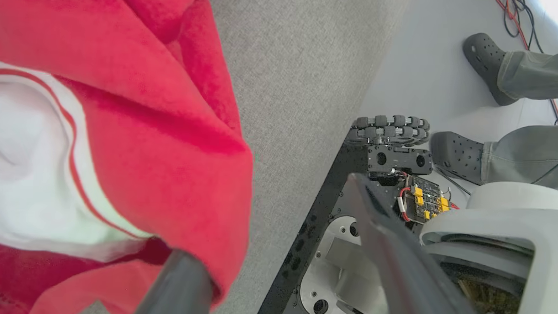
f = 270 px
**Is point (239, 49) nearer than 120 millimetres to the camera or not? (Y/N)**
N.

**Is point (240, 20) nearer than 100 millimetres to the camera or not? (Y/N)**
N.

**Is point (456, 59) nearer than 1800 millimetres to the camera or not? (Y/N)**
Y.

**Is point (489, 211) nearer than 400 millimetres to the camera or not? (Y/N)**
Y.

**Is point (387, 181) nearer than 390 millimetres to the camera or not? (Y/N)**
N.

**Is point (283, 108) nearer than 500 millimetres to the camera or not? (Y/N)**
Y.

